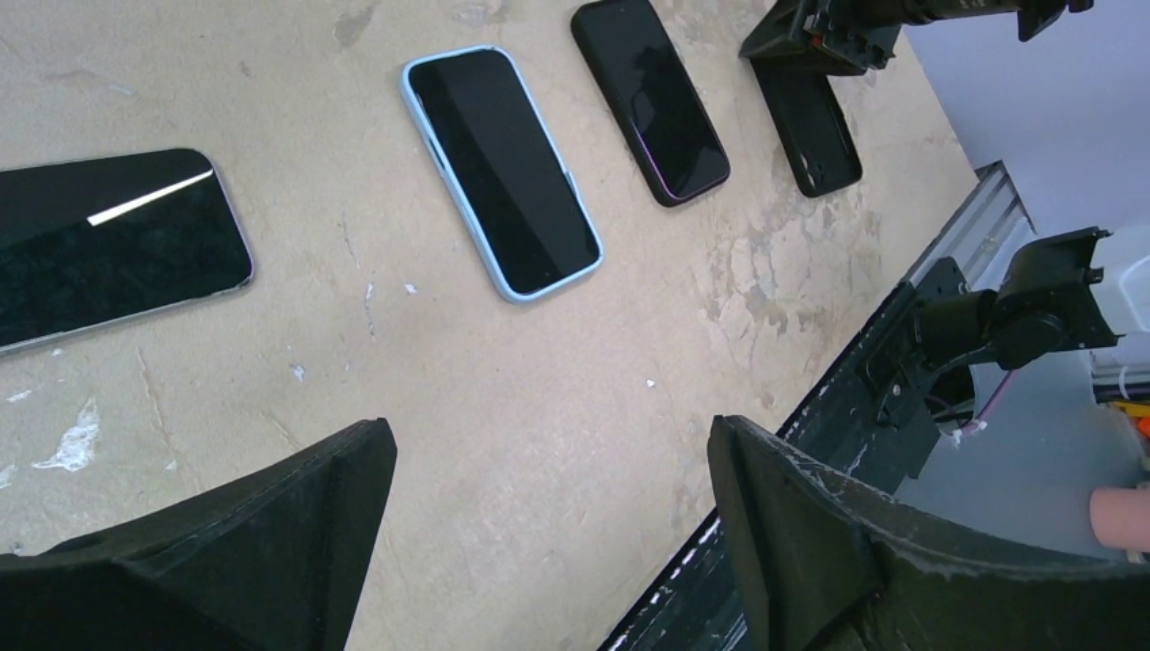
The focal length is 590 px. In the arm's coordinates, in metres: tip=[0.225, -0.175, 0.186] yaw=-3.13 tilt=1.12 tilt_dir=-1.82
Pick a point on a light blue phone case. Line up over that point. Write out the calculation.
Light blue phone case: pixel (441, 162)
Going straight down, the gripper lands at: (403, 447)
Gap right in the image ≈ 0.007 m
Gap up in the image ≈ 0.156 m
Image right, in the arm's axes = (cos(yaw), sin(yaw)) = (cos(-3.13), sin(-3.13)) = (-1.000, -0.012)
Image up, in the arm's axes = (-sin(yaw), cos(yaw)) = (0.012, -1.000)
Move = gap right · image right + gap up · image up = 0.007 · (-1.000, -0.012) + 0.156 · (0.012, -1.000) = (-0.005, -0.156) m
New position = tip + move = (0.225, -0.175) + (-0.005, -0.156) = (0.220, -0.331) m
Distance to move = √((-0.005)² + (-0.156)²) = 0.156 m
Lined up to begin with (within 0.02 m)? 0.156 ≥ 0.02, so no
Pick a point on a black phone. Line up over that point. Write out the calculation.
Black phone: pixel (121, 240)
Going straight down, the gripper lands at: (403, 447)
Gap right in the image ≈ -0.128 m
Gap up in the image ≈ 0.085 m
Image right, in the arm's axes = (cos(yaw), sin(yaw)) = (cos(-3.13), sin(-3.13)) = (-1.000, -0.012)
Image up, in the arm's axes = (-sin(yaw), cos(yaw)) = (0.012, -1.000)
Move = gap right · image right + gap up · image up = -0.128 · (-1.000, -0.012) + 0.085 · (0.012, -1.000) = (0.129, -0.083) m
New position = tip + move = (0.225, -0.175) + (0.129, -0.083) = (0.354, -0.258) m
Distance to move = √(0.129² + (-0.083)²) = 0.153 m
Lined up to begin with (within 0.02 m)? 0.153 ≥ 0.02, so no
